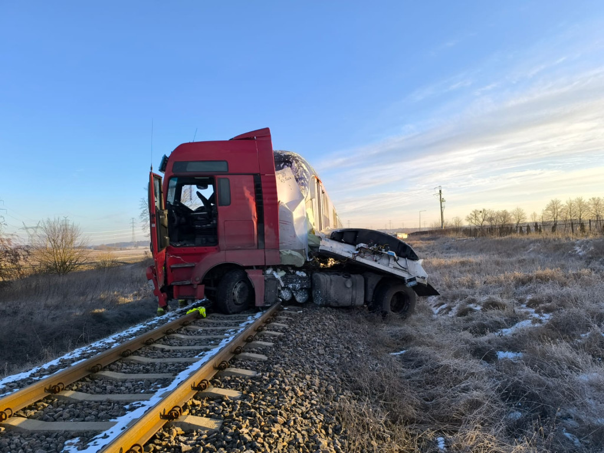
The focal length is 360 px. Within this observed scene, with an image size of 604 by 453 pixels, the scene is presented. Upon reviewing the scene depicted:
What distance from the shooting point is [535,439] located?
3137 mm

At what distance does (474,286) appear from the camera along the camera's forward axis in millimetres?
11383

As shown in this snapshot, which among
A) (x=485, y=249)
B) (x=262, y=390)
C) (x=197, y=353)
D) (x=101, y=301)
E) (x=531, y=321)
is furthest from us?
(x=485, y=249)

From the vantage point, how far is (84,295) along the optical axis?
1337 cm

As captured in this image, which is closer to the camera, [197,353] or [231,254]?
[197,353]

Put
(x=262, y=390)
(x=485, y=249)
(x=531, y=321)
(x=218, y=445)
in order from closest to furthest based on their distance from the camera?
(x=218, y=445)
(x=262, y=390)
(x=531, y=321)
(x=485, y=249)

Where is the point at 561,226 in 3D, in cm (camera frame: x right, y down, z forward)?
(2514, 3, 3512)

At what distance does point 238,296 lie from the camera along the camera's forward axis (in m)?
7.82

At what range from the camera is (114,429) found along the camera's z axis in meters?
2.82

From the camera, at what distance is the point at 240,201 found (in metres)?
7.77

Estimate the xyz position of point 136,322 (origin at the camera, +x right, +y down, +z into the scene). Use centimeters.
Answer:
(-476, 277, 1042)

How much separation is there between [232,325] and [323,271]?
266cm

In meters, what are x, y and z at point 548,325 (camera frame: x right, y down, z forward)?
(4.20, 1.68, 6.16)

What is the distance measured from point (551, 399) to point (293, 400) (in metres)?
2.72

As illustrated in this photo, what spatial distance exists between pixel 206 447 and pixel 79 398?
1831 millimetres

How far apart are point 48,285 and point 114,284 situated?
8.96 feet

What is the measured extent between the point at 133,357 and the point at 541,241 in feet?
88.1

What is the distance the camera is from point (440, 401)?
3.68m

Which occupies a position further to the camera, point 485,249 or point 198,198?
point 485,249

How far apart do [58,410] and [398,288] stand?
6.71m

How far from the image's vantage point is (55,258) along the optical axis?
20.3m

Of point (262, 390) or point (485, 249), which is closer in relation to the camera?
point (262, 390)

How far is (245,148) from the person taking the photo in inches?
313
